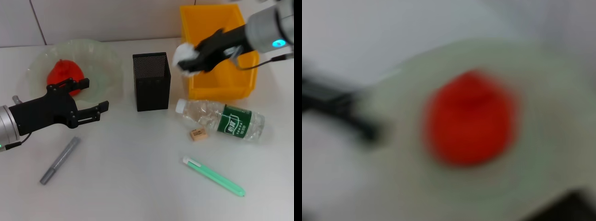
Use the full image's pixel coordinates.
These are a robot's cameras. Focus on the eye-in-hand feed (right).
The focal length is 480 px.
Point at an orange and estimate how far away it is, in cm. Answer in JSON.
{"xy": [471, 117], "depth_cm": 41.6}
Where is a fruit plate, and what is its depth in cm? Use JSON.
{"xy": [560, 94], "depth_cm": 47.5}
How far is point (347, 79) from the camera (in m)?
0.520
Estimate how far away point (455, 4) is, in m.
0.631
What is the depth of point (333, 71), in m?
0.529
